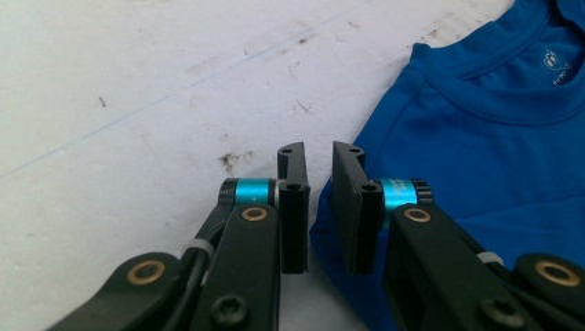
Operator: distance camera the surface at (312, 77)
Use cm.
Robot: Roughly 14.2 centimetres.
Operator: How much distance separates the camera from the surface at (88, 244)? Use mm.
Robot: The camera is 98 millimetres from the surface at (88, 244).
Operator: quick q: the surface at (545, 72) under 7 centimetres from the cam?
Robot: no
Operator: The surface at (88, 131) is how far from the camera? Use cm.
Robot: 11.6 centimetres from the camera.
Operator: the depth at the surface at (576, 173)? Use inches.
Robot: The surface at (576, 173) sits about 5.2 inches away.
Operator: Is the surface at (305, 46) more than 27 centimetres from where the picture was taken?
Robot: no
